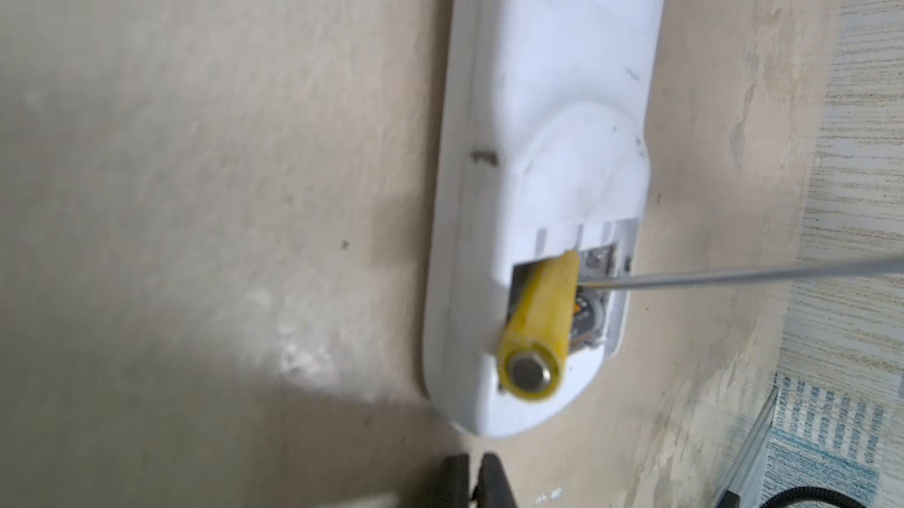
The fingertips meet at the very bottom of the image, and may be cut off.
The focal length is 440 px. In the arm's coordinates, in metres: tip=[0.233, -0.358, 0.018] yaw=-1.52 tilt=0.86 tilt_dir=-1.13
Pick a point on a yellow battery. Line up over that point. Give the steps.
Yellow battery: pixel (533, 348)
Where the gripper would land: (451, 470)
Error right in the image ≈ -0.009 m (measured in the arm's xy plane; from this camera angle, the point appears right of the landing spot)
Error up in the image ≈ 0.038 m
Image right, in the arm's axes = (cos(yaw), sin(yaw)) = (cos(-1.52), sin(-1.52)) = (0.051, -0.999)
Image up, in the arm's axes = (-sin(yaw), cos(yaw)) = (0.999, 0.051)
Move = error right * image right + error up * image up = -0.009 * (0.051, -0.999) + 0.038 * (0.999, 0.051) = (0.038, 0.011) m
New position = tip + move = (0.233, -0.358) + (0.038, 0.011) = (0.271, -0.347) m
Distance to move = sqrt(0.038^2 + 0.011^2) = 0.040 m
Lined up already (within 0.02 m)? 0.040 >= 0.02, so no
